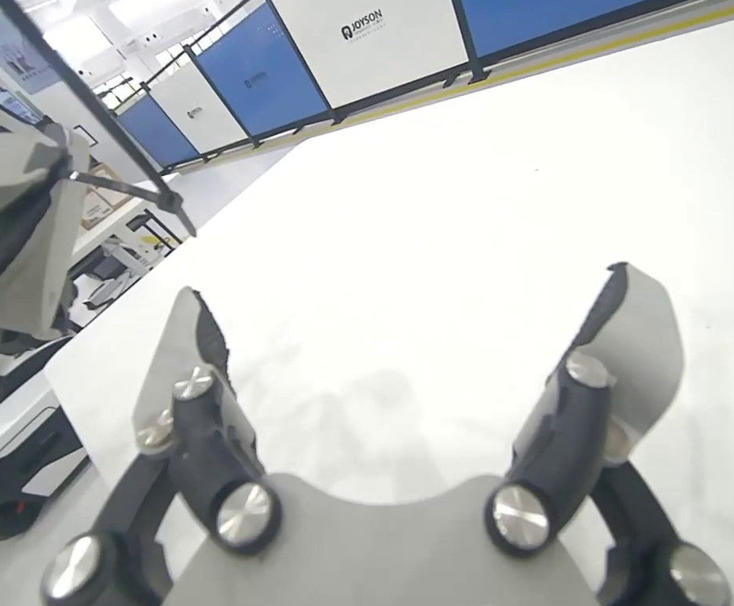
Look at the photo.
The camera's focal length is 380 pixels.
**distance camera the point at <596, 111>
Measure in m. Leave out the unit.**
0.295

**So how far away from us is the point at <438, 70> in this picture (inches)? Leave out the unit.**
89.3

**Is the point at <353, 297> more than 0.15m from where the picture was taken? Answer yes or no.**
yes

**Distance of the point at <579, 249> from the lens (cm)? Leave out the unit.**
21.2

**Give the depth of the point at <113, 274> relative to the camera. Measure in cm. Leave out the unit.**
225.7

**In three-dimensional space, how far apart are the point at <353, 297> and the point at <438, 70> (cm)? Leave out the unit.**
259.4

